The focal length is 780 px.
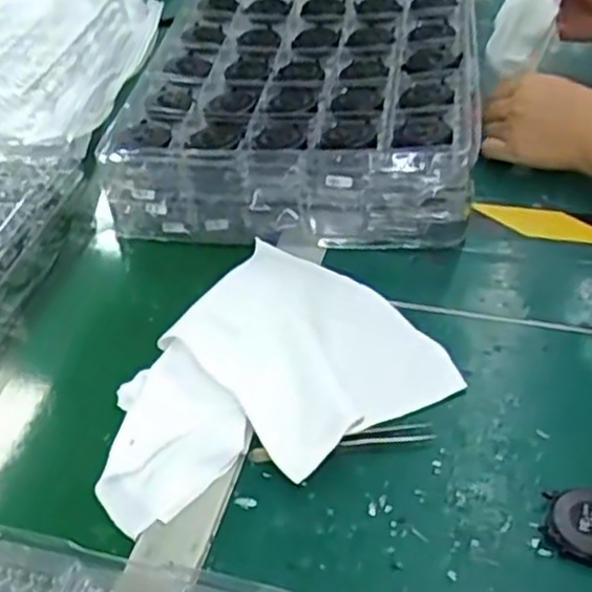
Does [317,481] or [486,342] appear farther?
[486,342]

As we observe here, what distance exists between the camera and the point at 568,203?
670mm

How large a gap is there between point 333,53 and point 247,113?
0.479ft

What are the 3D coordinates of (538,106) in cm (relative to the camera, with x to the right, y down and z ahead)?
(20.2, -15.7, 67.8)

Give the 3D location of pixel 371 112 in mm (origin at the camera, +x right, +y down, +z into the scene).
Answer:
(62, -154, 672)

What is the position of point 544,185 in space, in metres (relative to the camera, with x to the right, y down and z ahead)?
(0.211, -0.094, 0.690)

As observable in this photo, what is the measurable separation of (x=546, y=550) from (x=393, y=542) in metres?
0.08

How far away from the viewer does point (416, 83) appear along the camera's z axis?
71.2 cm

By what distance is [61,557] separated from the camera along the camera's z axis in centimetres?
38.6

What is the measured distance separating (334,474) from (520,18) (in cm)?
52.2

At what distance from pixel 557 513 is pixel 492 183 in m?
0.34

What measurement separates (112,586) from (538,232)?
1.486 feet

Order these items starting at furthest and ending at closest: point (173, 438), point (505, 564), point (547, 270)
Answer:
point (547, 270) → point (173, 438) → point (505, 564)

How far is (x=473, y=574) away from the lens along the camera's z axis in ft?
1.38

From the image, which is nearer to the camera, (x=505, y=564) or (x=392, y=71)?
(x=505, y=564)

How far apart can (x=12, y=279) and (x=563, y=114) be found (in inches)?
18.86

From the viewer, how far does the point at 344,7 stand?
849 millimetres

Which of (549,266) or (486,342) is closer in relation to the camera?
(486,342)

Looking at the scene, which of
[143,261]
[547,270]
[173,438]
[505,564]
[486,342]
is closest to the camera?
[505,564]

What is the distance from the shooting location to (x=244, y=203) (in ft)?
2.10

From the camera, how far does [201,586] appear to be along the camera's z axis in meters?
0.37

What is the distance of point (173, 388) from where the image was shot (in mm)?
504

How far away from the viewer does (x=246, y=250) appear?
2.178ft
